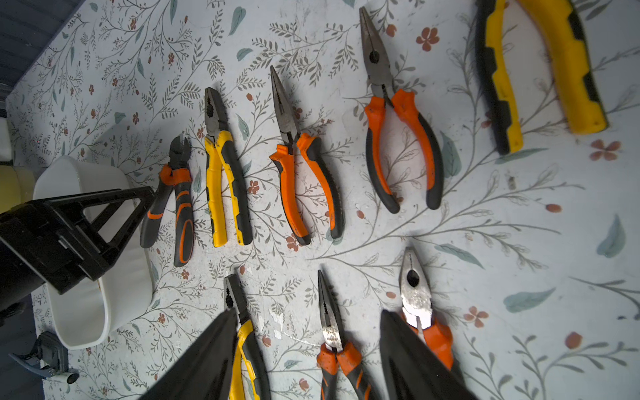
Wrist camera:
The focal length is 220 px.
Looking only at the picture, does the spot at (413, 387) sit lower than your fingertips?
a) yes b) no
a)
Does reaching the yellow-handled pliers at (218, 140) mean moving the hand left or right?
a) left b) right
a)
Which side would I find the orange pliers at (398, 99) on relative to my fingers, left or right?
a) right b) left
a)
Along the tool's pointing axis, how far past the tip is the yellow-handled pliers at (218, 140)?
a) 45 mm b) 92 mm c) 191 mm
c)
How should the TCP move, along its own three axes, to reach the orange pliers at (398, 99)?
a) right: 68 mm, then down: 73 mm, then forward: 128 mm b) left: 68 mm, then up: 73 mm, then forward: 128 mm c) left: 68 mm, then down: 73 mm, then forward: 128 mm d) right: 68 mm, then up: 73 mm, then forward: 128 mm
d)
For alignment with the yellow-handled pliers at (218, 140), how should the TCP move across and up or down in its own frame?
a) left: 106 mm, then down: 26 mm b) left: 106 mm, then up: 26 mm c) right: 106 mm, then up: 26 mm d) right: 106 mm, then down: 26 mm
b)
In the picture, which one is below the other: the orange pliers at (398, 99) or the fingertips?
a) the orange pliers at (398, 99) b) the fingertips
b)
